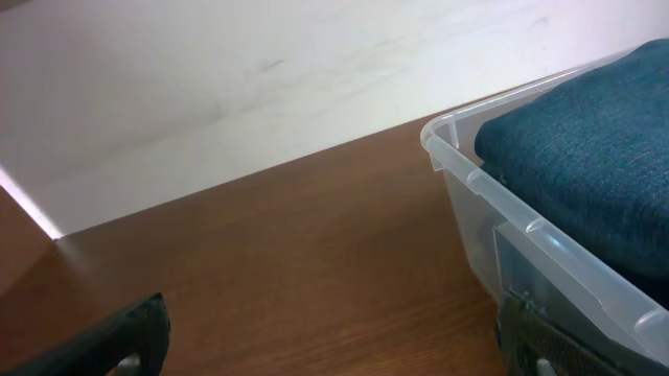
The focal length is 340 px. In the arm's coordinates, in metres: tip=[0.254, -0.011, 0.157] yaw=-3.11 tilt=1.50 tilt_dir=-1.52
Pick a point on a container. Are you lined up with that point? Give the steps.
Container: at (602, 312)
Going straight down, the gripper lands: below the picture
Error right in the picture: about 0.084 m
Error up in the picture: about 0.014 m
Picture right, in the arm's axes = (cos(yaw), sin(yaw)) = (cos(-3.11), sin(-3.11)) = (-1.000, -0.032)
Picture up, in the arm's axes = (-sin(yaw), cos(yaw)) = (0.032, -1.000)
Move = error right * picture right + error up * picture up = 0.084 * (-1.000, -0.032) + 0.014 * (0.032, -1.000) = (-0.084, -0.017) m
New position = tip + move = (0.254, -0.011) + (-0.084, -0.017) = (0.170, -0.028) m
Length of the move = sqrt((-0.084)^2 + (-0.017)^2) = 0.086 m
Lined up (within 0.02 m)? 0.086 >= 0.02, so no
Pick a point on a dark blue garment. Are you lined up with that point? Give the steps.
Dark blue garment: at (575, 149)
Going straight down, the gripper lands: below the picture
Error right in the picture: about 0.117 m
Error up in the picture: about 0.088 m
Picture right, in the arm's axes = (cos(yaw), sin(yaw)) = (cos(-3.11), sin(-3.11)) = (-1.000, -0.032)
Picture up, in the arm's axes = (-sin(yaw), cos(yaw)) = (0.032, -1.000)
Move = error right * picture right + error up * picture up = 0.117 * (-1.000, -0.032) + 0.088 * (0.032, -1.000) = (-0.114, -0.092) m
New position = tip + move = (0.254, -0.011) + (-0.114, -0.092) = (0.140, -0.103) m
Length of the move = sqrt((-0.114)^2 + (-0.092)^2) = 0.146 m
Lined up (within 0.02 m)? 0.146 >= 0.02, so no
